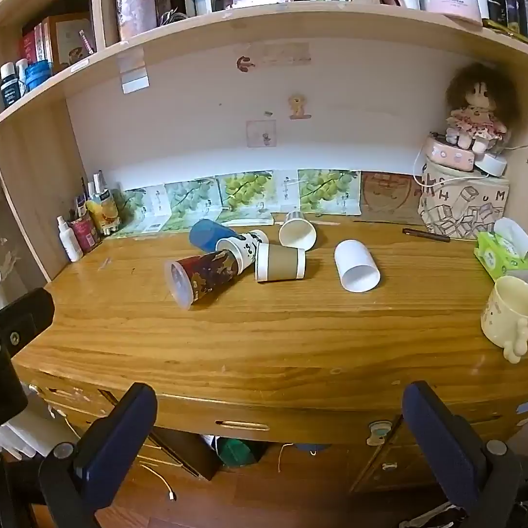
Q: Would a block dropped immediately to the image-left of the blue cup near (x=208, y=235) crowd the space between the blue cup near (x=208, y=235) and the green tissue pack near (x=504, y=255)?
[A] no
[B] yes
A: [A]
Q: Would a stick that only spans the distance from the camera to the brown-sleeved paper cup near (x=280, y=263) be long enough to touch the cream mug near (x=512, y=313) from the camera?
[A] no
[B] yes
A: [B]
Q: Suppose you stand behind the camera facing the same way. Which shoulder, right or left, is the green tissue pack near (x=504, y=255) closer to?
[A] left
[B] right
A: [B]
Q: Placing cropped thumbnails of the cream mug near (x=512, y=313) and the blue cup near (x=208, y=235) side by side in their original left-to-right order, which would be at the left end, the cream mug near (x=512, y=313) or the blue cup near (x=208, y=235)?
[A] the cream mug
[B] the blue cup
A: [B]
Q: With a barrier placed midway between the small paper cup near (x=298, y=230) and the dark red patterned cup near (x=204, y=274), which side of it in the image, right or left, would the arm reach to grab the dark red patterned cup near (x=204, y=274)?
[A] right
[B] left
A: [B]
Q: If the cream mug near (x=512, y=313) were pushed sideways until it fit snugly against the dark red patterned cup near (x=204, y=274), which way would it travel in the photo, right or left?
[A] left
[B] right
A: [A]
